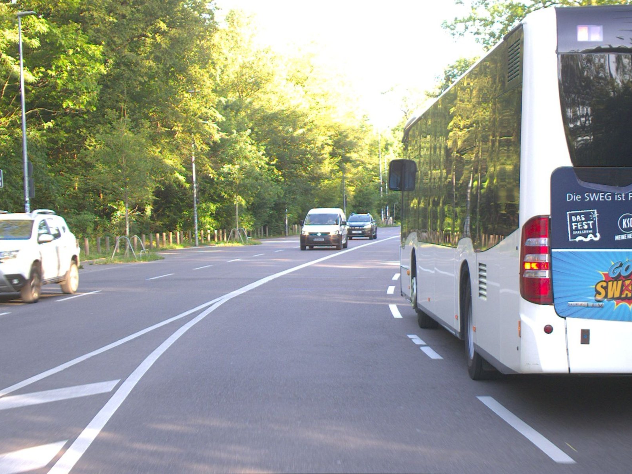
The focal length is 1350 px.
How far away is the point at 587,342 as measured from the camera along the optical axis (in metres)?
8.21

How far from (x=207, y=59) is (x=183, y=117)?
3.01 meters

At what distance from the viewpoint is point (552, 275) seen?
8.43 metres

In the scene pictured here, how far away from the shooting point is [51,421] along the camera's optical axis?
10.4m

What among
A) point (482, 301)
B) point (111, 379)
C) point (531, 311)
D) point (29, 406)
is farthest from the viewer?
point (111, 379)

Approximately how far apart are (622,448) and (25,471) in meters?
3.83

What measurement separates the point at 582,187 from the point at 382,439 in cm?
232

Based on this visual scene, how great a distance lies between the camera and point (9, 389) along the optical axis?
12.2 m

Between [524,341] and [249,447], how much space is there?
6.78 feet

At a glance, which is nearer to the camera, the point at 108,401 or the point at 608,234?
the point at 608,234

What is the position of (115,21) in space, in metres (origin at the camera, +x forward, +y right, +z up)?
(63.40, -9.36, 10.03)

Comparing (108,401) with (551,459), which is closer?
(551,459)

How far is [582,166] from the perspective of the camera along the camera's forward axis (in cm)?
820

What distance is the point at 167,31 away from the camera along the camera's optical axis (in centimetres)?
6595

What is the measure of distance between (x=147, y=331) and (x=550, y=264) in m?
10.4

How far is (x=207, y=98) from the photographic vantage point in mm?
67789

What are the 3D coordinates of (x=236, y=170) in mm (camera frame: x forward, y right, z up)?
(72574, -4245, 3566)

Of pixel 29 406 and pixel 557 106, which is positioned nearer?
pixel 557 106

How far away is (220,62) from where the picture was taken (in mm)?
63282

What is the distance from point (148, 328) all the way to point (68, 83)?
134 feet

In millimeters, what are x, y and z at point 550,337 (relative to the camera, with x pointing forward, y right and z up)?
(8329, 1446, -612)

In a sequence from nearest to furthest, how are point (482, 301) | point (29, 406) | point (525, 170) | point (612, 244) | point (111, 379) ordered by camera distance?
point (612, 244), point (525, 170), point (29, 406), point (482, 301), point (111, 379)

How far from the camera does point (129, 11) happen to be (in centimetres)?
6328
